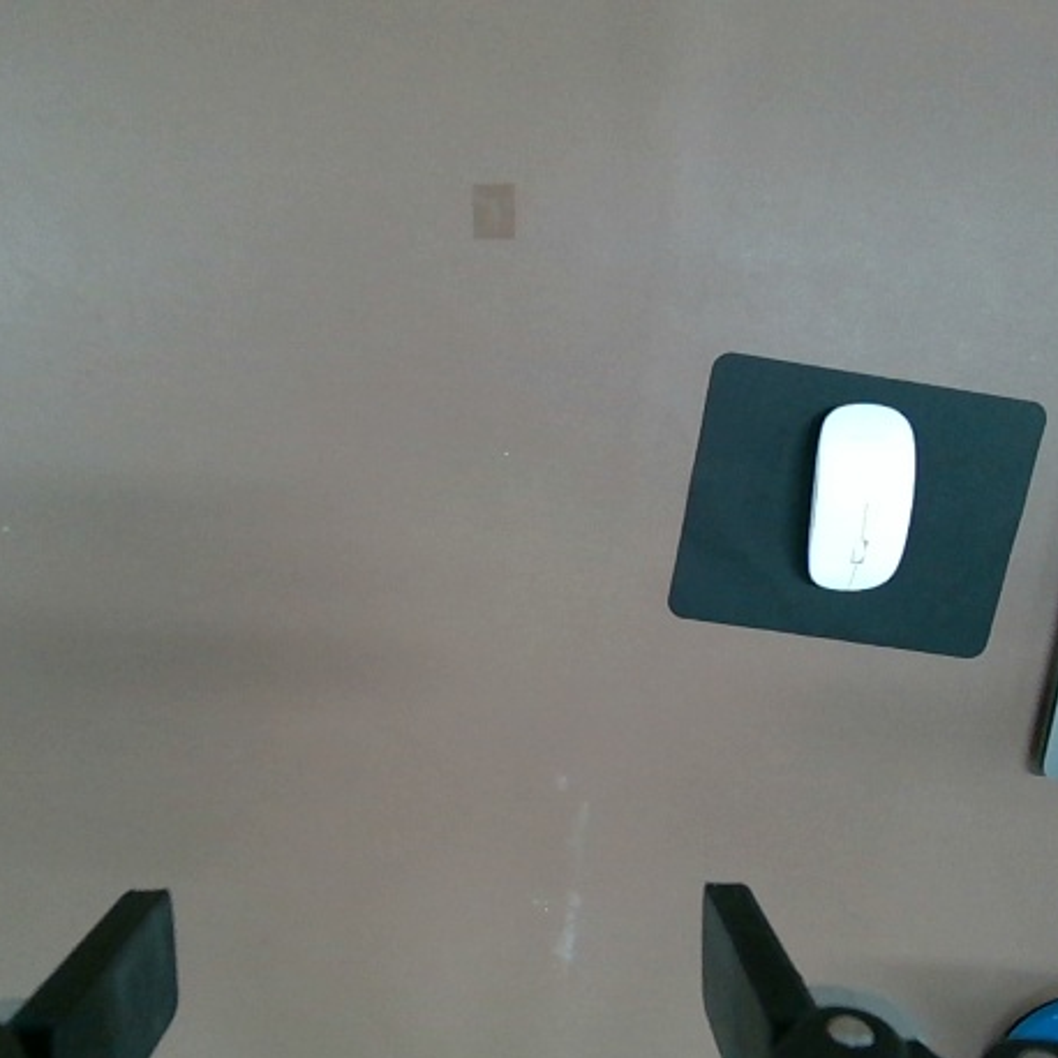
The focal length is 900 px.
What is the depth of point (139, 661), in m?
0.56
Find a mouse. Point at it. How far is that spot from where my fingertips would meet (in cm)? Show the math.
Where the fingertips would meet: pixel (443, 902), depth ≈ 16.4 cm
Mouse: pixel (858, 495), depth ≈ 52.4 cm
Ahead = object depth - fingertip depth = 52.4 - 16.4 = 36.0 cm
Right of the fingertips ≈ 22.1 cm
Down from the fingertips ≈ -10.3 cm
Distance = √(ahead² + right² + down²) = √(36.0² + 22.1² + (-10.3)²) = 43.5 cm
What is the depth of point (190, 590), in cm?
55.0
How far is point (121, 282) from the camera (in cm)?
51.2
